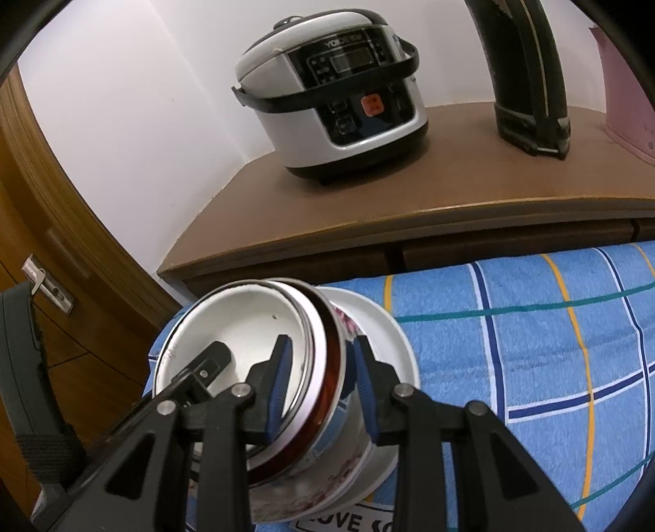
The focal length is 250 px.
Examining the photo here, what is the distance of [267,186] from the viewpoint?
390mm

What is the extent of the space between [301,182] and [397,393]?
1.053 ft

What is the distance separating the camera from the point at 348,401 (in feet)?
0.341

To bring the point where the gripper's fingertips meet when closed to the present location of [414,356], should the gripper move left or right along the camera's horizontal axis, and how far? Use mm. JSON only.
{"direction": "right", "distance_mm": 66}

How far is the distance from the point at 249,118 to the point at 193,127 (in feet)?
0.474

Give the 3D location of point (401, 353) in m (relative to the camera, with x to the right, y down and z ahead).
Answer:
(0.058, 0.051, 0.165)

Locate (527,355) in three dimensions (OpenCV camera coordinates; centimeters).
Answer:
(14.2, 5.2, 12.2)

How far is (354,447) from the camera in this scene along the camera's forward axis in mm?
107

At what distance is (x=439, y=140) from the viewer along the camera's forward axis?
0.900 ft

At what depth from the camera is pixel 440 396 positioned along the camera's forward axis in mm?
137

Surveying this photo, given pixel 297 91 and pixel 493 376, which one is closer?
pixel 493 376

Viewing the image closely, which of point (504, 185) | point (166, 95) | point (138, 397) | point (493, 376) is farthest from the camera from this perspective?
point (138, 397)

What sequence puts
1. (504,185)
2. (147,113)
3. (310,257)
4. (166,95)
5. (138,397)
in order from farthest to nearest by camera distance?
(138,397), (166,95), (147,113), (310,257), (504,185)

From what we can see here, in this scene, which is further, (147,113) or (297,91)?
(147,113)

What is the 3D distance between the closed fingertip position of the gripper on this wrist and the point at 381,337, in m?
0.071

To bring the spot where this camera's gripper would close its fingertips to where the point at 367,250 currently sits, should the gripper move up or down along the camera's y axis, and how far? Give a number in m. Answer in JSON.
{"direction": "up", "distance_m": 0.066}

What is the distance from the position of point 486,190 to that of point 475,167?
4.8 cm

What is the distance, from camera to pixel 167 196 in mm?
391

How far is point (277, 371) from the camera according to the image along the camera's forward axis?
91 millimetres

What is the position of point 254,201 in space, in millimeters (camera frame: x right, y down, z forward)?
(-101, -121, 366)

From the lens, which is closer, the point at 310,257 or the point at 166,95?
the point at 310,257

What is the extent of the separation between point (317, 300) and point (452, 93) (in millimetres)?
554

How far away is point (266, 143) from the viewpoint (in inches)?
22.10

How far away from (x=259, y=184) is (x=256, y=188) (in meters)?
0.015

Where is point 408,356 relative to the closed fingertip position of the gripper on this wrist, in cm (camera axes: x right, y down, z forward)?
(6.0, 1.6, 3.0)

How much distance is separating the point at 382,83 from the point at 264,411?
27.1 cm

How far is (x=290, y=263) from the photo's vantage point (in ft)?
0.923
